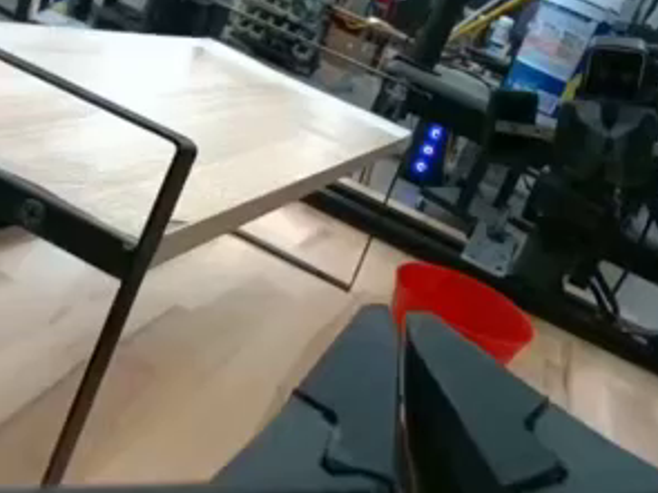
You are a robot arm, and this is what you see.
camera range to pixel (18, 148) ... 25cm
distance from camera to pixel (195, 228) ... 27cm
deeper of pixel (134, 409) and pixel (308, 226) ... Pixel (308, 226)
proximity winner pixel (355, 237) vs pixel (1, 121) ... Pixel (1, 121)
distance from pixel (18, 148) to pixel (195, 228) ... 7cm
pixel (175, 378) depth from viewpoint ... 45cm
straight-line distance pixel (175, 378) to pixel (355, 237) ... 36cm
